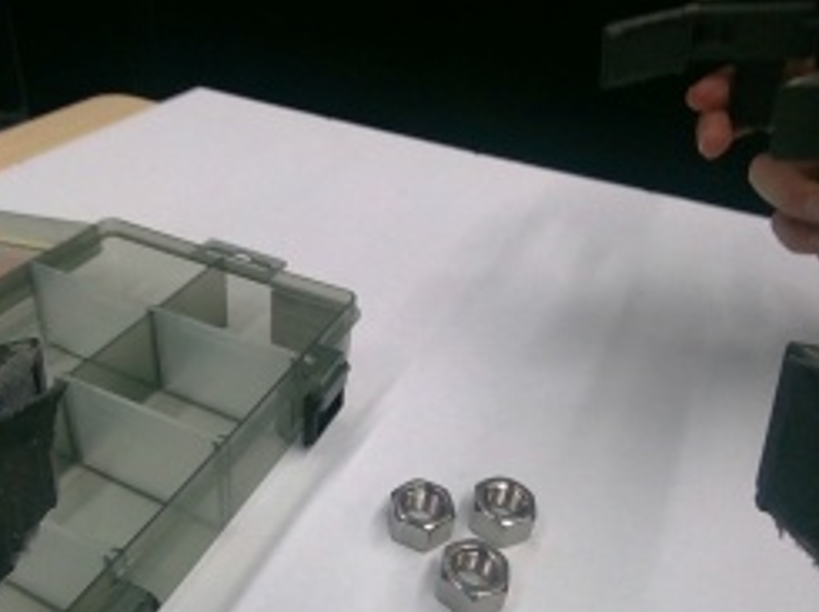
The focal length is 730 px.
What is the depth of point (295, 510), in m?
0.255
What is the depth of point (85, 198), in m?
0.442
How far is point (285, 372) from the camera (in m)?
0.248
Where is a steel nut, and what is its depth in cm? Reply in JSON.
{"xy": [506, 506], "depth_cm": 25.5}
